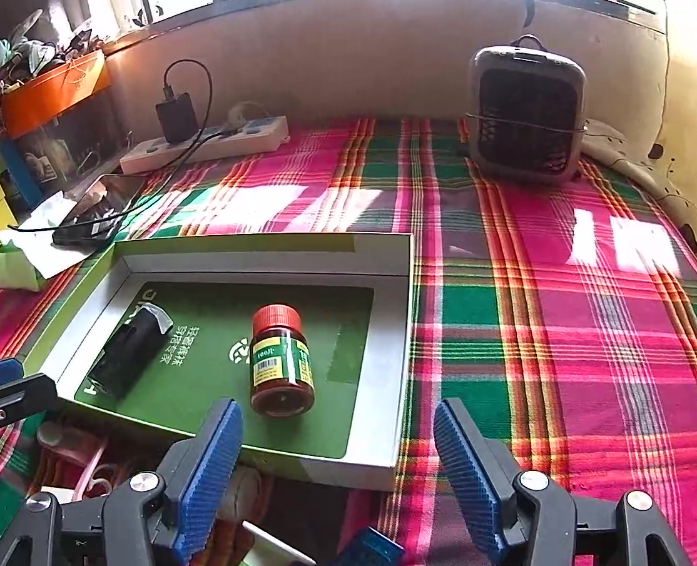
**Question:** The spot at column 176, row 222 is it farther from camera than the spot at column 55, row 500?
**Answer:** Yes.

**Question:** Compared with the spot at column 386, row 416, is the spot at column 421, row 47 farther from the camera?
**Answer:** Yes.

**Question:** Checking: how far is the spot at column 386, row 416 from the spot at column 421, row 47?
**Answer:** 0.485 m.

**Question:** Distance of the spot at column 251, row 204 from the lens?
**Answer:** 0.362 m.

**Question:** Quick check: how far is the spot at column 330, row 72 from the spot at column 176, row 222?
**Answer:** 0.326 m.

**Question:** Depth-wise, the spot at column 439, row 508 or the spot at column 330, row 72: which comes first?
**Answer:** The spot at column 439, row 508.

